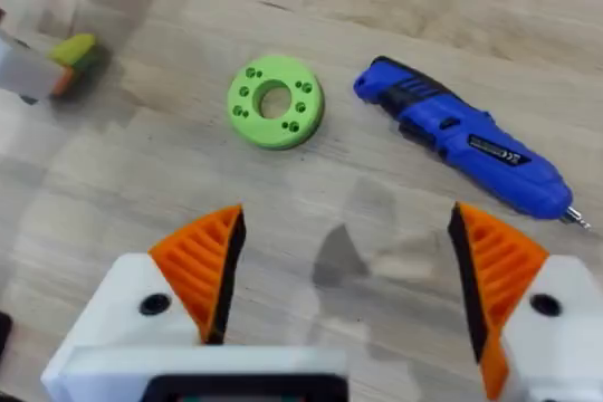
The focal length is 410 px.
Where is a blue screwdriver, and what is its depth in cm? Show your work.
Pixel: (462, 141)
Edges: (367, 68), (587, 223)
Apparent size = √((587 − 367)² + (223 − 68)²) = 269 px
Actual size ≈ 23.2 cm
Depth = focal length × actual size / apparent size = 410 × 23.2 / 269 = 35.4 cm
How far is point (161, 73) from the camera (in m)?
0.422
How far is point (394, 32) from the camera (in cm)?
39.2
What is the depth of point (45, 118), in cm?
43.5
